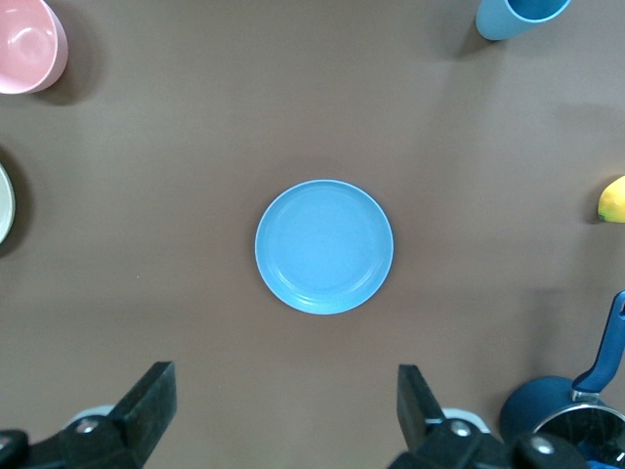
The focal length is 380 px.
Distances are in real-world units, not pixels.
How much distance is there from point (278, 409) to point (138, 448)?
0.54 m

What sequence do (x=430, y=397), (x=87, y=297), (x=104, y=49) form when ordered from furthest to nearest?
(x=87, y=297), (x=104, y=49), (x=430, y=397)

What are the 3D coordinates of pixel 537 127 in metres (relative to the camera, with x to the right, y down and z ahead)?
(0.314, -0.153, 0.528)

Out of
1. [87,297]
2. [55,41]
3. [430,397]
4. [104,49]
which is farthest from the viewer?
[87,297]

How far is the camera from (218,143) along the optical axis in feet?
1.77

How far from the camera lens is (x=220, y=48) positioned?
51.5cm

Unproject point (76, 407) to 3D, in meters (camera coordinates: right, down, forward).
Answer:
(-0.395, 0.285, 0.620)

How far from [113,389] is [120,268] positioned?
0.682 ft

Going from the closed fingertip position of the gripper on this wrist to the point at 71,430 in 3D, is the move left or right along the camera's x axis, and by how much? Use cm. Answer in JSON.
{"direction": "left", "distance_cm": 5.5}

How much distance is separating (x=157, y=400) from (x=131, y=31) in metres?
0.55

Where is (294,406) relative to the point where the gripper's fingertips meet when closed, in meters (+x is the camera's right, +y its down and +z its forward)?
(-0.023, 0.219, 0.450)

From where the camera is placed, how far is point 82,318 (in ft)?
1.94

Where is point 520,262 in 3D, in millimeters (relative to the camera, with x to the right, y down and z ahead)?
(308, 39, 564)

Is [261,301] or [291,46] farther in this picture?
[261,301]

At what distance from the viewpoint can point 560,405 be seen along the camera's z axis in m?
0.52

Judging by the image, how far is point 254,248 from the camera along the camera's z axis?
56.6 centimetres

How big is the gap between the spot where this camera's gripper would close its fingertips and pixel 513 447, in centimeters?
9.0

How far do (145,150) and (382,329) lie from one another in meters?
0.44

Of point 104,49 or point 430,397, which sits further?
point 104,49

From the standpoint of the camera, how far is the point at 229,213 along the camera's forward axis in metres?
0.56

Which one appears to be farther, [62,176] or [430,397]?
[62,176]

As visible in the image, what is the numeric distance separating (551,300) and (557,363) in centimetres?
10.8

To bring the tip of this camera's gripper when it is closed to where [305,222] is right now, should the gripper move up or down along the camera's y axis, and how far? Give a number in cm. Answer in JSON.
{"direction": "up", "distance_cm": 8.0}

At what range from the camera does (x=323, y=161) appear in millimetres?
541

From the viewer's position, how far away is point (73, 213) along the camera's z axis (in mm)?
560

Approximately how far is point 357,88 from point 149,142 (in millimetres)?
305

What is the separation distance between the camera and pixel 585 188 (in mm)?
542
